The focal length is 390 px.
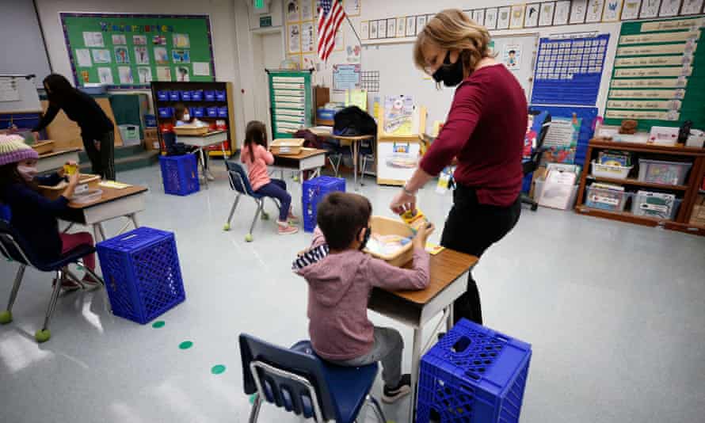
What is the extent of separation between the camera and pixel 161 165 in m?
5.04

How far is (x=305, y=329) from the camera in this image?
7.66ft

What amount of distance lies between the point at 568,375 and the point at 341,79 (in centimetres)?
568

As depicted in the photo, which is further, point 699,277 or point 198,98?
point 198,98

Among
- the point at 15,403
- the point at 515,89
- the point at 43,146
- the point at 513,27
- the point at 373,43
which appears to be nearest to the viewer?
the point at 515,89

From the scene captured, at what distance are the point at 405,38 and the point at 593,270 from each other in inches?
165

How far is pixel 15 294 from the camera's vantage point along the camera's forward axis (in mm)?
2404

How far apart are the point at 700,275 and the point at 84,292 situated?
15.0 feet

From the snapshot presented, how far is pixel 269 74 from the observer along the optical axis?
662 cm

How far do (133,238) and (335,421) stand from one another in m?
1.84

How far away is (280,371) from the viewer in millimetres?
1097

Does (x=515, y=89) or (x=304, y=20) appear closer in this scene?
(x=515, y=89)

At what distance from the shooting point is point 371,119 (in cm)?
568

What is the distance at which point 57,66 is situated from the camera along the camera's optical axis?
6703 mm

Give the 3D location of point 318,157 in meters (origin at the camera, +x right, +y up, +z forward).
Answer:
(-0.36, 0.57, 4.17)

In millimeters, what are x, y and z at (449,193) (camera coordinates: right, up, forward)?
(1322, 243, 5379)

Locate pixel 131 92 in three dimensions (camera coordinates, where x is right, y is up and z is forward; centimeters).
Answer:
(-406, 219, 726)

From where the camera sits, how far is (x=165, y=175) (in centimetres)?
505

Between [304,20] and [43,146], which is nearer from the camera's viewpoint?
[43,146]

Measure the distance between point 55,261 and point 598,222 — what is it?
4774 mm

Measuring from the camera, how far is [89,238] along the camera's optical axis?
2.52 meters

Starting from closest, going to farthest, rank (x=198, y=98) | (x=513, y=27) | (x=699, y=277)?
(x=699, y=277) → (x=513, y=27) → (x=198, y=98)

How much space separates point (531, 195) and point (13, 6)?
8.15 m
